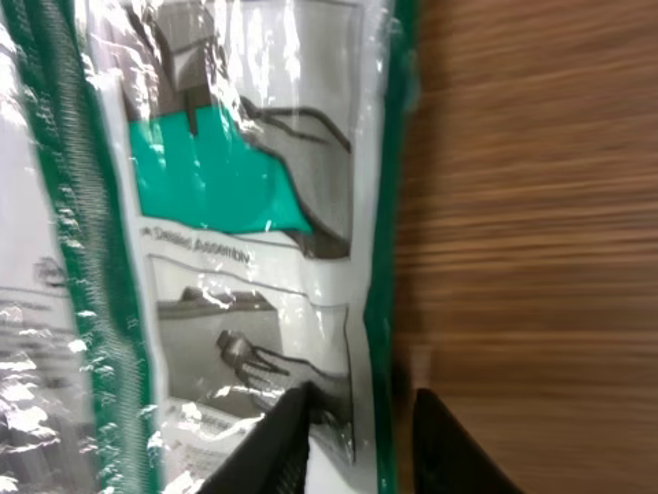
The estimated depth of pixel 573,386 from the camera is 87 millimetres.
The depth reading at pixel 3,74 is 103 millimetres.
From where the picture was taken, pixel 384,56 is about 76 millimetres away.
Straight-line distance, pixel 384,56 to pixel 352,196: 26 millimetres.
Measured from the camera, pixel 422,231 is 86 millimetres away.
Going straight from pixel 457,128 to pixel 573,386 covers 57 millimetres.
